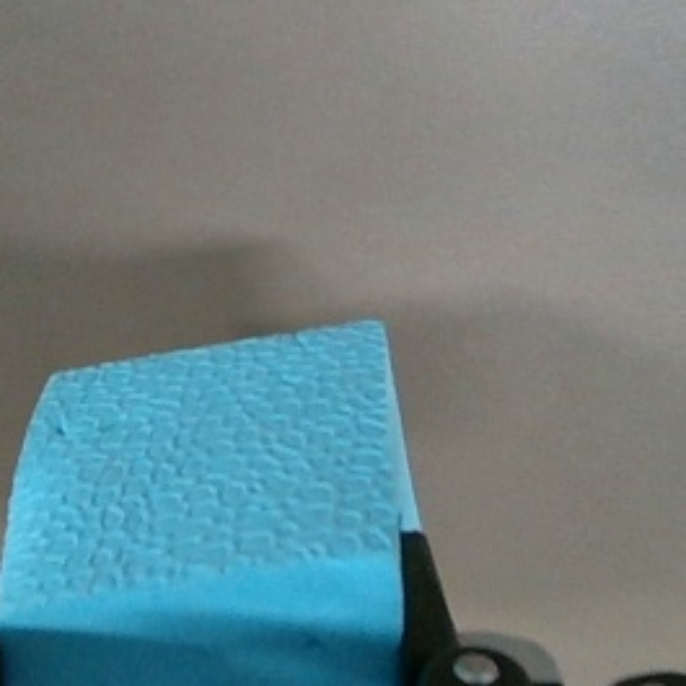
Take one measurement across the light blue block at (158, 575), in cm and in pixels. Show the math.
Actual size: about 5.0 cm
Endpoints: (1, 575), (399, 575)
Apparent size = 399 - 1 = 398 px
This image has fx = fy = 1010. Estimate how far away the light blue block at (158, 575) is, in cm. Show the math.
Distance from the camera = focal length * actual size / apparent size = 1010 * 5.0 / 398 = 12.7 cm
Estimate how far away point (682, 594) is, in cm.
24.1
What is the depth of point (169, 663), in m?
0.12
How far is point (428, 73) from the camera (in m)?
0.20
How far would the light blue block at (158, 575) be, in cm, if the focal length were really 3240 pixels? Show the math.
Distance from the camera = focal length * actual size / apparent size = 3240 * 5.0 / 398 = 40.7 cm
